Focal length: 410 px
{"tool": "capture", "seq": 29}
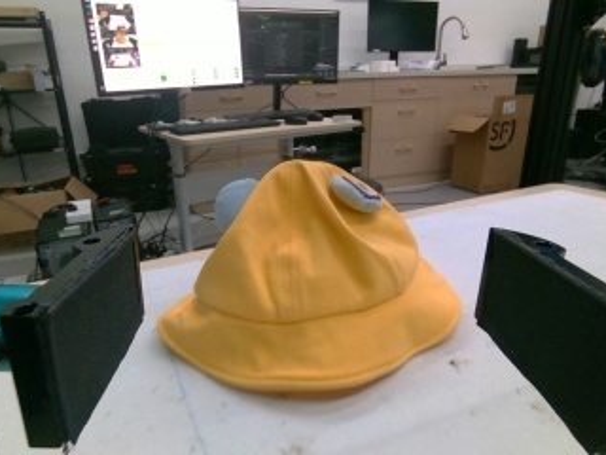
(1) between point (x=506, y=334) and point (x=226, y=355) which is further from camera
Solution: Farther: point (x=226, y=355)
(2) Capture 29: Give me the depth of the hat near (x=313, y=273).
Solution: Estimated at 27cm.
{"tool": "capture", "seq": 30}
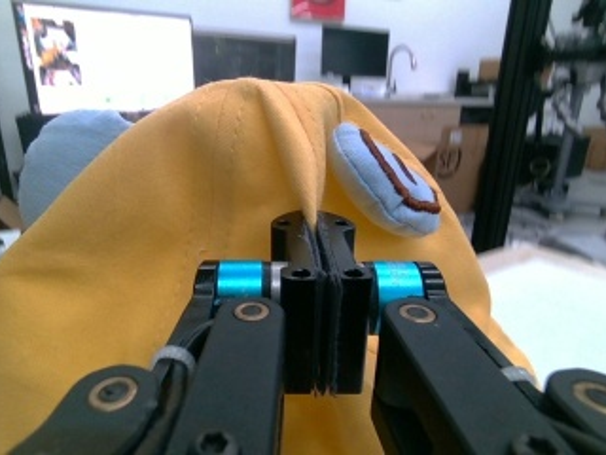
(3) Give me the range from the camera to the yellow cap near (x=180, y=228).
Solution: Roughly 13cm from the viewpoint.
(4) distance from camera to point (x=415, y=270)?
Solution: Point (x=415, y=270) sits about 9cm away.
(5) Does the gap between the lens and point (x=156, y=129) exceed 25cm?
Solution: No
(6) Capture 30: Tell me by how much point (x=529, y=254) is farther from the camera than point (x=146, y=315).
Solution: Just about 56cm.
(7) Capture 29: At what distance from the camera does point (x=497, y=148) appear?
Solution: Point (x=497, y=148) sits about 298cm away.
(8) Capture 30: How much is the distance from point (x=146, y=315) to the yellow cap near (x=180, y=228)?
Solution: The distance is about 3cm.
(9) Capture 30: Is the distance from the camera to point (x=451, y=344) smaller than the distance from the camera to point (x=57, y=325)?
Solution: Yes
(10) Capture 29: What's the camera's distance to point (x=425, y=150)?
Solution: 321cm from the camera.
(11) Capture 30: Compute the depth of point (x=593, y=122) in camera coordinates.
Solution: Estimated at 388cm.
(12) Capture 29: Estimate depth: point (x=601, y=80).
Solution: I'd say 349cm.
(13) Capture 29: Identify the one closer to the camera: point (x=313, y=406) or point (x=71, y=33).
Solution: It looks like point (x=313, y=406) is nearer.
